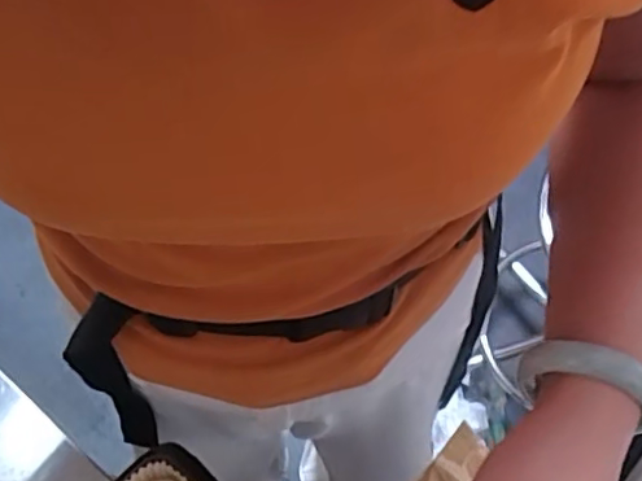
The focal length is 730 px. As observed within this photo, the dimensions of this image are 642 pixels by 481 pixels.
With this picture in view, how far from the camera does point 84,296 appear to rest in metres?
0.409

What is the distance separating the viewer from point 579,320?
325 millimetres

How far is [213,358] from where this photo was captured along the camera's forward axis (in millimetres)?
393

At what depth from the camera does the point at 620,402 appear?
0.299 metres

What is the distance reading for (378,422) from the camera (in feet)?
1.879

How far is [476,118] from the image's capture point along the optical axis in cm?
24.0
